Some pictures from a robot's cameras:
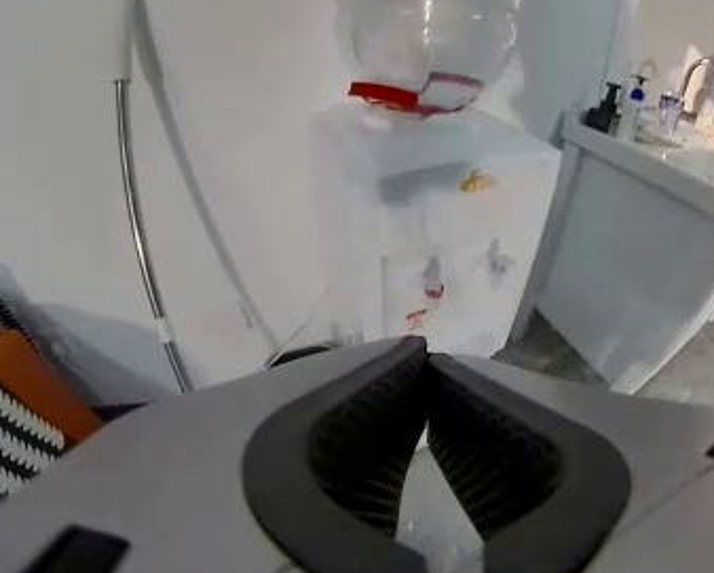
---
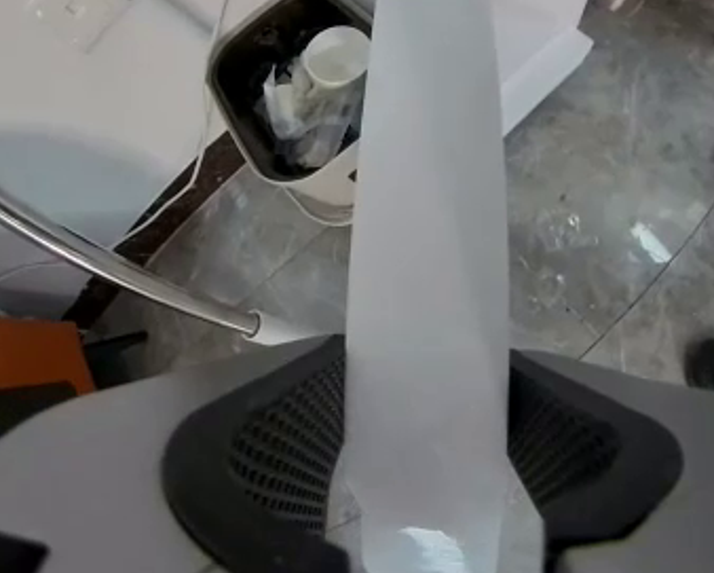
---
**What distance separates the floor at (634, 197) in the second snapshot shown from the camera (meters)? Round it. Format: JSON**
{"estimate_m": 0.35}

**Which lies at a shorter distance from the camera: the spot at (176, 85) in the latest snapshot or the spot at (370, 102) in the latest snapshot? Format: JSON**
{"estimate": "spot at (370, 102) in the latest snapshot"}

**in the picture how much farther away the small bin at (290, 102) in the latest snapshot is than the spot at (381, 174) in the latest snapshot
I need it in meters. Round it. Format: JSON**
{"estimate_m": 0.24}

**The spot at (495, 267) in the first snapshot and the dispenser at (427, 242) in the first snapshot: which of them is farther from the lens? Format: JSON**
{"estimate": "spot at (495, 267) in the first snapshot"}

